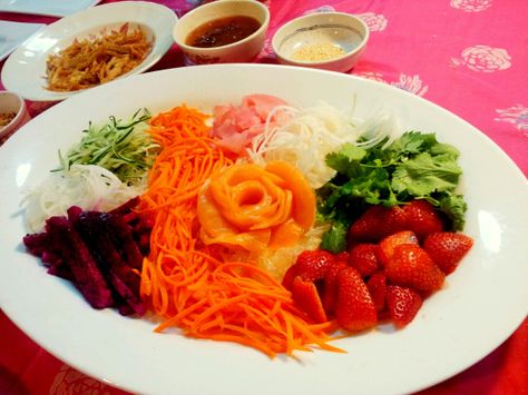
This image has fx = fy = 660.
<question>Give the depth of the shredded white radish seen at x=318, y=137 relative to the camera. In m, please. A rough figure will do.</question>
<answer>approximately 0.53 m</answer>
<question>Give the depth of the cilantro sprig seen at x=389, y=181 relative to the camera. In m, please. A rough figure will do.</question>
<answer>approximately 0.48 m</answer>
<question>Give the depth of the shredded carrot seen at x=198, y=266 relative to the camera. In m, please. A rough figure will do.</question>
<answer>approximately 0.50 m</answer>
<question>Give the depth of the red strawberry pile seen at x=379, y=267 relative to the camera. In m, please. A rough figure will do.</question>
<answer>approximately 0.46 m</answer>
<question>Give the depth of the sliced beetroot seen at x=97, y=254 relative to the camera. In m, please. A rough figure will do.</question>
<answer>approximately 0.50 m</answer>
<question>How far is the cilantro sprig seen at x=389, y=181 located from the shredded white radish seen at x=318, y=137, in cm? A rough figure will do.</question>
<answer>approximately 8 cm</answer>
